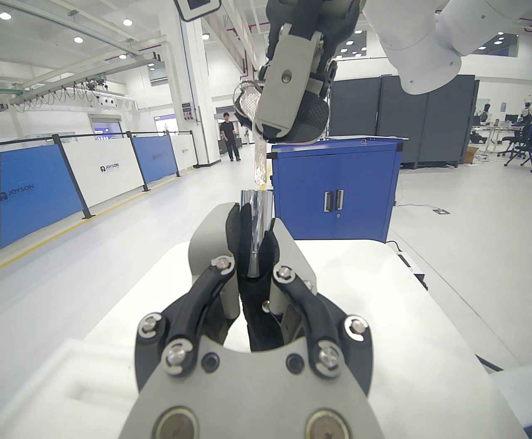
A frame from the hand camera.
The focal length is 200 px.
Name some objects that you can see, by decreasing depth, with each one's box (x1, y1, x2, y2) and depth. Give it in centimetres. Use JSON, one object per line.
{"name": "dark gray cabinet", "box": [218, 138, 242, 154], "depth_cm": 735.4}
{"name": "white barrier panel", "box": [170, 134, 197, 170], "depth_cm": 553.3}
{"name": "blue barrier panel", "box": [133, 135, 177, 183], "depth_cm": 449.5}
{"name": "cardboard box", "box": [464, 146, 479, 164], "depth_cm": 373.3}
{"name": "white barrier panel", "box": [64, 138, 143, 207], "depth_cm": 318.2}
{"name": "blue metal cabinet", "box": [270, 138, 402, 242], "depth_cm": 101.2}
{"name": "white desk", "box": [0, 241, 526, 439], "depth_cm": 21.9}

